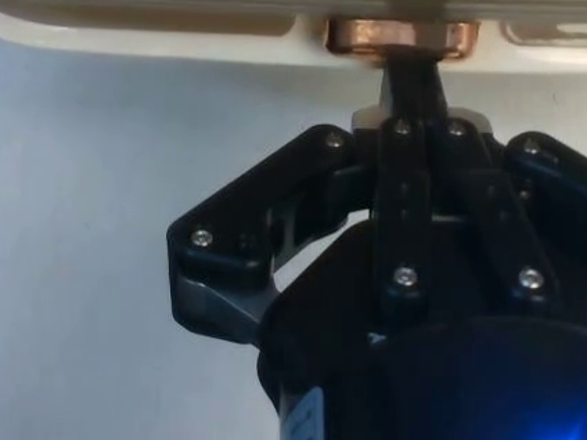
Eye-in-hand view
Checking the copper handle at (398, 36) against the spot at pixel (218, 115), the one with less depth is the copper handle at (398, 36).
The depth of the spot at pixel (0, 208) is 17.3 inches.
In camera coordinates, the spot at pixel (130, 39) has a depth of 10.6 inches.
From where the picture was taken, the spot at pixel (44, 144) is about 16.8 inches away.
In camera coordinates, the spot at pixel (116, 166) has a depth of 16.7 inches.
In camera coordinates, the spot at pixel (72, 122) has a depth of 16.6 inches.
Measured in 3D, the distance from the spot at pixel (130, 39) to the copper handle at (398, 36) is 3.4 inches.
